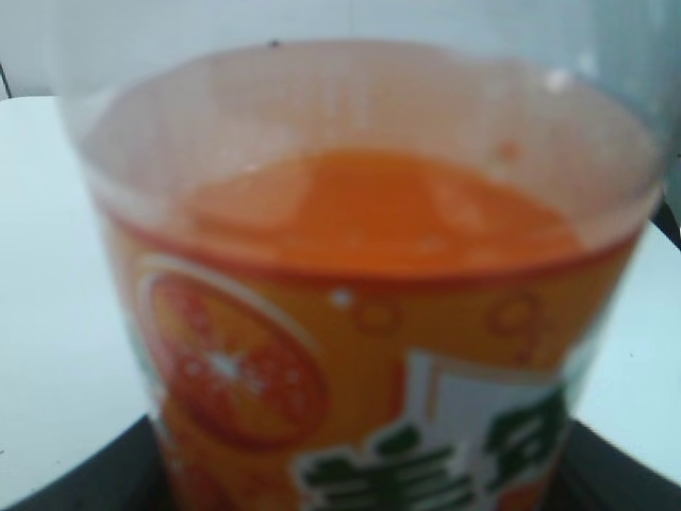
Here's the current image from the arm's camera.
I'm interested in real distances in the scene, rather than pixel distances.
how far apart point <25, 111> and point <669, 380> 0.52 m
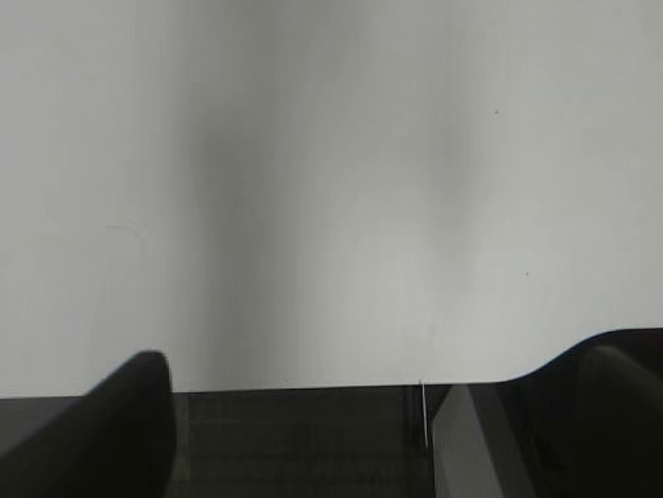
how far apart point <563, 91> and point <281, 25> 0.13 m
